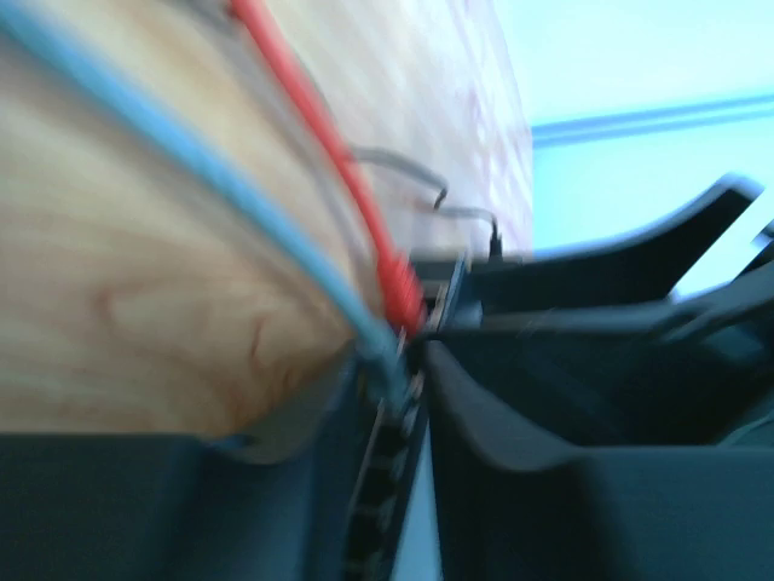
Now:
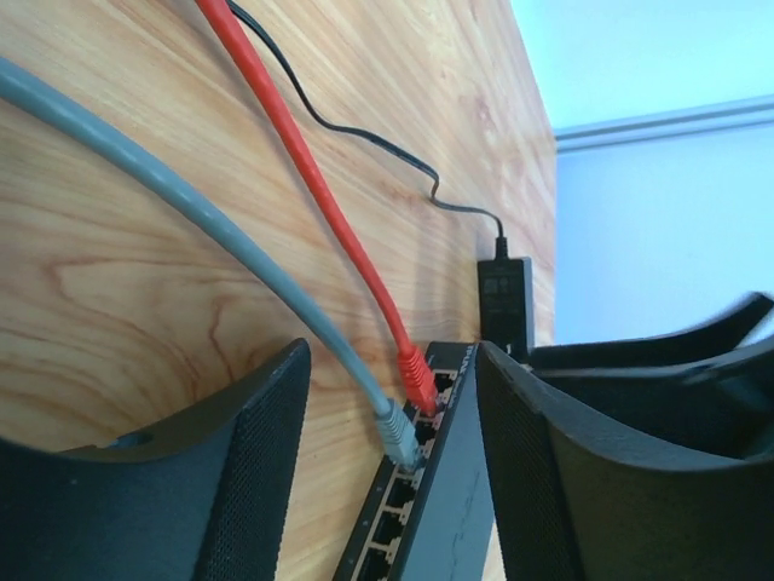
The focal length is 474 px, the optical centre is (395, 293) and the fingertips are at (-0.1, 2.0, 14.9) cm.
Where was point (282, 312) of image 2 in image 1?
[314, 326]
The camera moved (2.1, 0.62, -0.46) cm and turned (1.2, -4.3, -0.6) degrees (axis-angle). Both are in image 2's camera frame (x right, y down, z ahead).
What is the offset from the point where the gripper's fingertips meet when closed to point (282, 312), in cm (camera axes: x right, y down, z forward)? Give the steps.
In image 1: (314, 326)
Lens distortion: small
With the camera's turn undone = (314, 326) rotated by (-1.2, 4.3, 0.6) degrees = (350, 335)
Disparity in x = 350 - 282 = 68 px
Pixels from centre = 350 - 395 = -45 px
Depth = (focal length * move right - pixels from centre * move ahead) / disparity = (474 * 2.1 - (-45) * (-0.46)) / 68 = (995.4 - 20.7) / 68 = 974.7 / 68 = 14.3 cm
Right of the camera = (x - centre x) * depth / focal length = (282 - 395) * 14.3 / 474 = -3.4 cm
Down from the camera = (y - centre y) * depth / focal length = (312 - 293) * 14.3 / 474 = 0.6 cm
Offset = (right, down, depth) - fingertips = (-3.4, 0.6, 14.3) - (-0.1, 2.0, 14.9) = (-3.3, -1.4, -0.6) cm
Between the fingers? maybe
